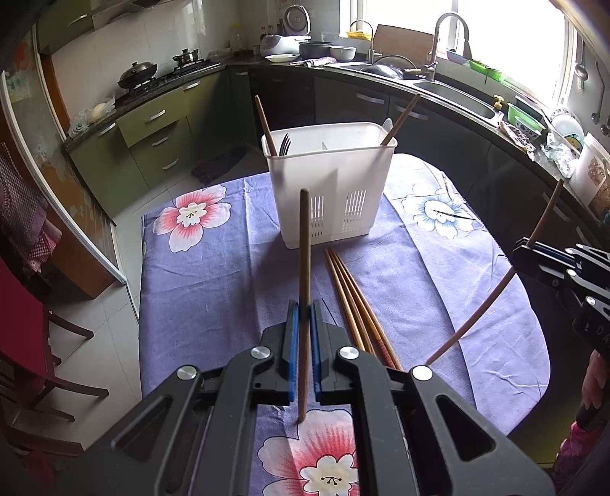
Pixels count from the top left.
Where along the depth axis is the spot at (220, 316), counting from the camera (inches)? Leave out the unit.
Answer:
11.2
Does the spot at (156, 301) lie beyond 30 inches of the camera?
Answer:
No
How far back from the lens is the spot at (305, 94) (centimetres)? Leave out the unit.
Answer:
99.7
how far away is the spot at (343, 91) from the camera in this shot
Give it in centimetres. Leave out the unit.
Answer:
82.5
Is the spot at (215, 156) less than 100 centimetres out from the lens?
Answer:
No
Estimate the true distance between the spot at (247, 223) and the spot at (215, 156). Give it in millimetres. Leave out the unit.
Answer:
1682
